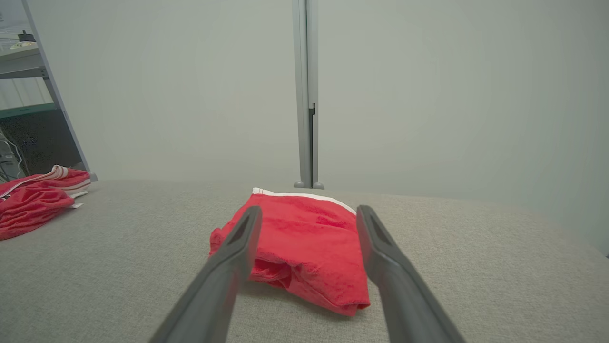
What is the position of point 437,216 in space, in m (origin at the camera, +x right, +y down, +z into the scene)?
(0.208, 0.042, 0.369)

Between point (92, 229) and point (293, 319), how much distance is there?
345mm

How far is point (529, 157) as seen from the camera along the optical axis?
632 millimetres

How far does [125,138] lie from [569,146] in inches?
56.81

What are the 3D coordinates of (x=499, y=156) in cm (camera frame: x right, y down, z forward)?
(55.3, -9.8, 65.3)

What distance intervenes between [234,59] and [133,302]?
2.294ft

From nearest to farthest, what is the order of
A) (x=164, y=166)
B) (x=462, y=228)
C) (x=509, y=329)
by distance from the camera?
(x=509, y=329), (x=462, y=228), (x=164, y=166)

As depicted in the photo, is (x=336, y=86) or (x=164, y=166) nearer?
(x=336, y=86)

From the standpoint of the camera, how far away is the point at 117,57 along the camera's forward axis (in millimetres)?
772

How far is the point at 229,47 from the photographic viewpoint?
696 millimetres

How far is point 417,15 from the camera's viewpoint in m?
0.568

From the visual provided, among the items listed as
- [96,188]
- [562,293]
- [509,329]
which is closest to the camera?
[509,329]

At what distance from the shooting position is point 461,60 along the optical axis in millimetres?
584

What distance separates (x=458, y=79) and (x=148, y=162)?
1101 millimetres

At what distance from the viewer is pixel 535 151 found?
0.620 metres

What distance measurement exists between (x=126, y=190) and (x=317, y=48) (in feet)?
1.960

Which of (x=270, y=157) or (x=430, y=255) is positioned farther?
(x=270, y=157)

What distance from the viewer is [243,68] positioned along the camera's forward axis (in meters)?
0.715

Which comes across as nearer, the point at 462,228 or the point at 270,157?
the point at 462,228

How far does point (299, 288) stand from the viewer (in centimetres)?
20.1

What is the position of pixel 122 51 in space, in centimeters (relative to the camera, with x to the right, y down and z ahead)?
(-61.3, -46.6, 76.1)

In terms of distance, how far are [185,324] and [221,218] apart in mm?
323

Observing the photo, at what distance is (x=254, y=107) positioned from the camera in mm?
761
